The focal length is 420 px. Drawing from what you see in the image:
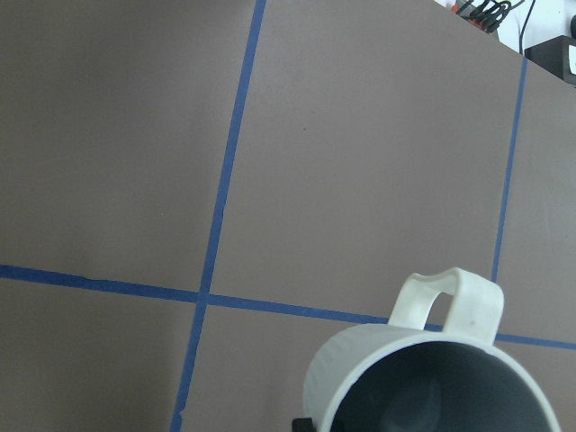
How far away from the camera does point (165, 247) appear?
14.62 inches

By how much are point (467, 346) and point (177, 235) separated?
0.267m

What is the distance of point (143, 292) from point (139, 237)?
49mm

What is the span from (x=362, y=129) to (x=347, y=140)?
2.4 cm

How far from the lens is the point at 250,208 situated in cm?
40.9

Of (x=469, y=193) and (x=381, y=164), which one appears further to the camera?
(x=469, y=193)

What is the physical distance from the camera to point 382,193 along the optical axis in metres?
0.482

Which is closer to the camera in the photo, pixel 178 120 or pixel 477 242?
pixel 178 120

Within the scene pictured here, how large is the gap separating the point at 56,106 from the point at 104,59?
0.056 m

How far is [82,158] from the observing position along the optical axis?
342mm

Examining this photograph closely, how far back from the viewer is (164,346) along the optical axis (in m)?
0.370

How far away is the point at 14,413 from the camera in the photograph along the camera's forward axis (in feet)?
1.046

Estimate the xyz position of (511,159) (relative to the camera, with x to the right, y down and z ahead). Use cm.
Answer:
(31.3, -8.3, 58.7)

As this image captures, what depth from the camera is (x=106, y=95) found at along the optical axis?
0.351 m

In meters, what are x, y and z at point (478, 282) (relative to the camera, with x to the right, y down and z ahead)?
(0.081, 0.027, 0.179)

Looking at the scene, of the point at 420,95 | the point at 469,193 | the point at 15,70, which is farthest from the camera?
the point at 469,193

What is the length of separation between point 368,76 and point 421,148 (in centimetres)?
11.0

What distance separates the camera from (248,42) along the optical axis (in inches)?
16.08

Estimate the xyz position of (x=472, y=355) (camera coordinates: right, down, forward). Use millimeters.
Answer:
(84, 62, 190)

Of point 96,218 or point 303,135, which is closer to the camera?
point 96,218

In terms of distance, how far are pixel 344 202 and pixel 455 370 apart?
27.1 centimetres

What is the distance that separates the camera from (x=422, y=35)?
51.1 centimetres

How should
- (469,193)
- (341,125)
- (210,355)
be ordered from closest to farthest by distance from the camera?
1. (210,355)
2. (341,125)
3. (469,193)
